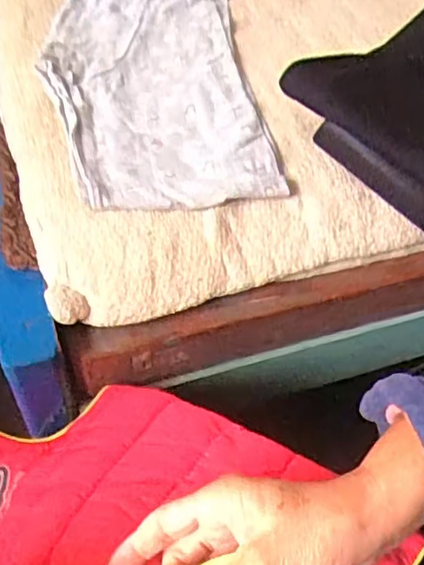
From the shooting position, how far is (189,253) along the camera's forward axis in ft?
1.557

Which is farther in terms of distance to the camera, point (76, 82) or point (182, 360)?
point (76, 82)

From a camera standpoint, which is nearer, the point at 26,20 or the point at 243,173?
the point at 243,173

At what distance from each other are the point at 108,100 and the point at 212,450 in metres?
0.337

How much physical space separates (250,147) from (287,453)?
265 millimetres

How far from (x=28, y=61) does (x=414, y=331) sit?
45.3cm

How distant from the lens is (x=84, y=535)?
36.9 cm

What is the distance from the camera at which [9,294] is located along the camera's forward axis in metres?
0.451

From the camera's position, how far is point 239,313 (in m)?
0.482

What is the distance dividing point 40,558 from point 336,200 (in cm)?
35.1

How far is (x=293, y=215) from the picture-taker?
0.502 m

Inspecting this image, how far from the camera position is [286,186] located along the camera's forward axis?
1.654 feet

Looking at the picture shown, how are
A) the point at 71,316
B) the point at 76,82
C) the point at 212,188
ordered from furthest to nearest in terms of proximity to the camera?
the point at 76,82 → the point at 212,188 → the point at 71,316

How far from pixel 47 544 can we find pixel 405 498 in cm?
21.9

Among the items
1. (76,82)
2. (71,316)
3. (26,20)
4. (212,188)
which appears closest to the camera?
(71,316)

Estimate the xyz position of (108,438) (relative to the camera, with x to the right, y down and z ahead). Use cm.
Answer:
(-7.2, 10.8, 42.1)

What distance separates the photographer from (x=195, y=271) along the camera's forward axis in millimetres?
473

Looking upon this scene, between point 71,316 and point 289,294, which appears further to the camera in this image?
point 289,294

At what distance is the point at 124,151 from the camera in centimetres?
51.2

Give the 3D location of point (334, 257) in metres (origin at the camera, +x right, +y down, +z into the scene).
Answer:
(0.102, -0.021, 0.502)

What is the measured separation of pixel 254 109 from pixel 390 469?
369 mm

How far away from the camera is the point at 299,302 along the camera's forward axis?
1.624ft

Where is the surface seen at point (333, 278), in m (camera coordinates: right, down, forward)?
(0.103, -0.003, 0.511)
